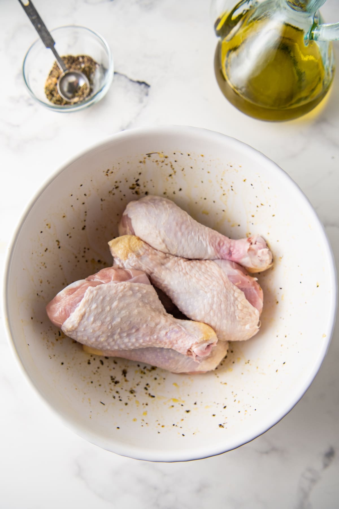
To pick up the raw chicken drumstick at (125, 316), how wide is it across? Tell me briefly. Something like 6.4 centimetres.
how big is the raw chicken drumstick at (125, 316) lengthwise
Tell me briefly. 12.3 centimetres.
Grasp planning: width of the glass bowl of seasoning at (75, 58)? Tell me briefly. Approximately 8.1 centimetres.
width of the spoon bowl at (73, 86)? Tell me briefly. Probably around 3.0 centimetres.
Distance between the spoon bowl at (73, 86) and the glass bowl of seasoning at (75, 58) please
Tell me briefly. About 2.6 centimetres, straight-line.
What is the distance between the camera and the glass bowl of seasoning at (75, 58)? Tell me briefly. Estimated at 49.9 centimetres.
